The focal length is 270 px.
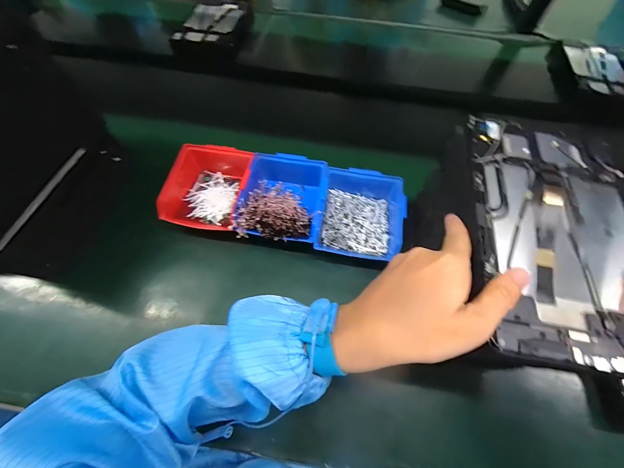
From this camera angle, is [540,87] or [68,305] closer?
[68,305]

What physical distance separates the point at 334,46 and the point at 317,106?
246mm

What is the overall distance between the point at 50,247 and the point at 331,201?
1.679ft

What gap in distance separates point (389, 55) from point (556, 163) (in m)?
1.16

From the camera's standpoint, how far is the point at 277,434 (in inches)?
12.69

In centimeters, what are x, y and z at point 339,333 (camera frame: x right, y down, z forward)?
(2.1, 7.4, 19.9)

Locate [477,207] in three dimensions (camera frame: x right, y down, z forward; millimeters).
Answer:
(153, -24, 245)

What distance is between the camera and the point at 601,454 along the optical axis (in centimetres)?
31.7

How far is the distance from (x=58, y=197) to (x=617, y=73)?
1214 mm

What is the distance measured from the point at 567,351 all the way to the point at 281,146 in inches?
44.28

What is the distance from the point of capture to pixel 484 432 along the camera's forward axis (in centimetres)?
33.3

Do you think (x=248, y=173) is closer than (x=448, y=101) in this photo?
Yes

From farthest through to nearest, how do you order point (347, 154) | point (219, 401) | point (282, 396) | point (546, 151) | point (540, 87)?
point (347, 154), point (540, 87), point (546, 151), point (219, 401), point (282, 396)

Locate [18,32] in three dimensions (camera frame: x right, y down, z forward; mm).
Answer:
(-334, -229, 302)

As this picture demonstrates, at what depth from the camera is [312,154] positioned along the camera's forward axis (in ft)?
4.21

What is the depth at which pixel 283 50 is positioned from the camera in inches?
41.72

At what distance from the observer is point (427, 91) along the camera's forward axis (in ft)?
3.84

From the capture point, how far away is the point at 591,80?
63.4cm

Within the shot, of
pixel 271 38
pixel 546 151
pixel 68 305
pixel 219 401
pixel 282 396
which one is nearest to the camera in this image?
pixel 282 396

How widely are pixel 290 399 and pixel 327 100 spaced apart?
4.100ft

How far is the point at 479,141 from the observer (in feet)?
0.93

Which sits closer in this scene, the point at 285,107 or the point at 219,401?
the point at 219,401

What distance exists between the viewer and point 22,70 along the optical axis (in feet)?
0.94
